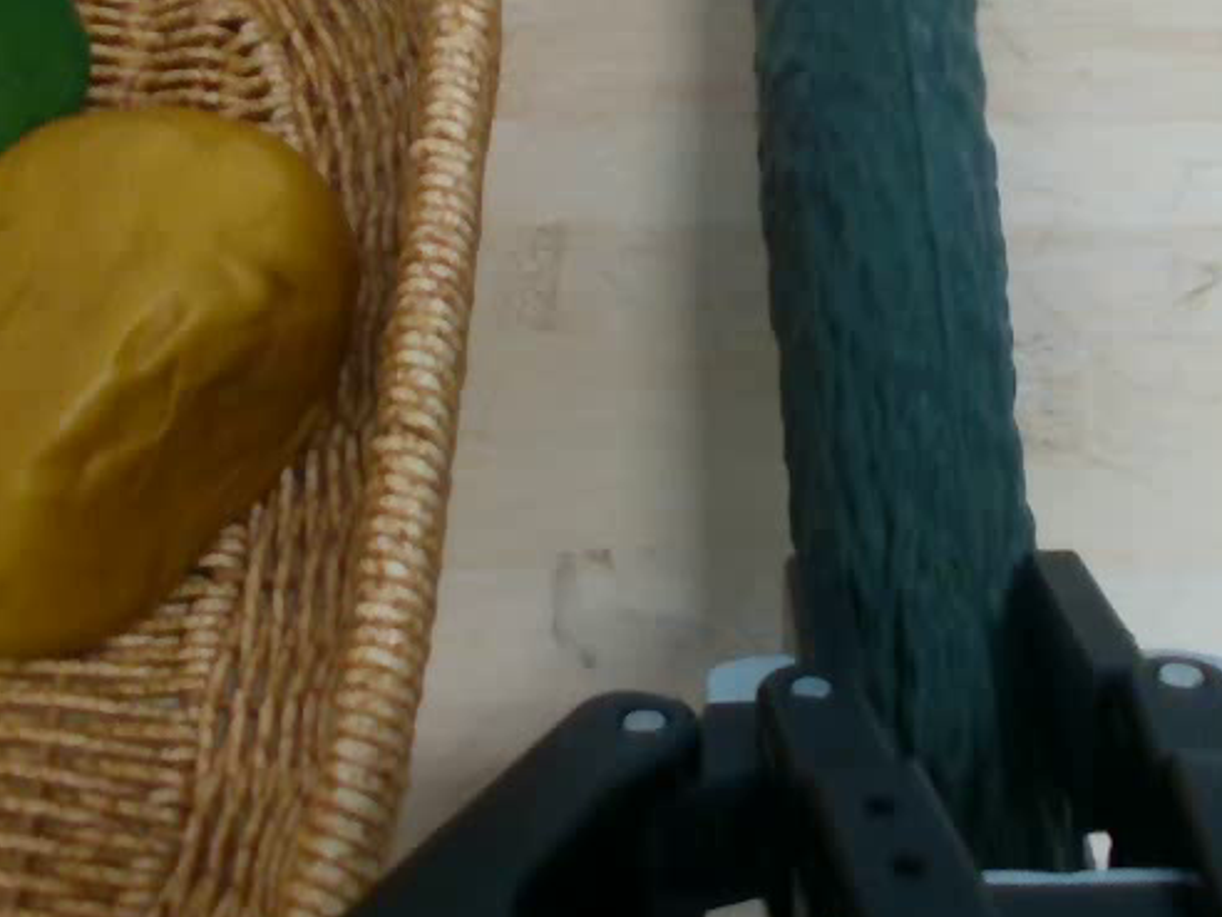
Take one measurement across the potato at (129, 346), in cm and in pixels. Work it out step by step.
True size ≈ 7.9 cm
Edge pixels: (129, 113), (129, 622)
Apparent size = 622 - 113 = 509 px
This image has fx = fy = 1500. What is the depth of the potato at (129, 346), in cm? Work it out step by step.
Distance = focal length × true size / apparent size = 1500 × 7.9 / 509 = 23.3 cm
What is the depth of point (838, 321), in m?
0.197
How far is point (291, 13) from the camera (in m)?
0.301
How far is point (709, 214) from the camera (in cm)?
29.4
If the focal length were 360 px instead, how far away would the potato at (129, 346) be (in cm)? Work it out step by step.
Distance = focal length × true size / apparent size = 360 × 7.9 / 509 = 5.6 cm
